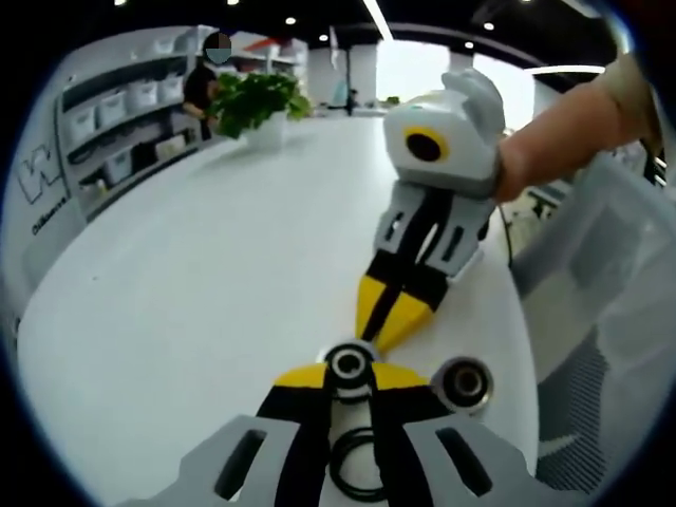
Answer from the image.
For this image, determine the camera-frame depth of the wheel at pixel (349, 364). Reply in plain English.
Seen from the camera, the wheel at pixel (349, 364) lies at a depth of 11.8 cm.
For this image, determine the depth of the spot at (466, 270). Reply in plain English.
Seen from the camera, the spot at (466, 270) lies at a depth of 12.6 cm.
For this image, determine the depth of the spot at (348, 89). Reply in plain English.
Seen from the camera, the spot at (348, 89) lies at a depth of 156.1 cm.
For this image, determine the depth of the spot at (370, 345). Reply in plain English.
Seen from the camera, the spot at (370, 345) lies at a depth of 13.2 cm.
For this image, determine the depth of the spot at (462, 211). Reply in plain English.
Seen from the camera, the spot at (462, 211) lies at a depth of 13.6 cm.
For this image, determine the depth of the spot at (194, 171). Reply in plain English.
Seen from the camera, the spot at (194, 171) lies at a depth of 56.7 cm.
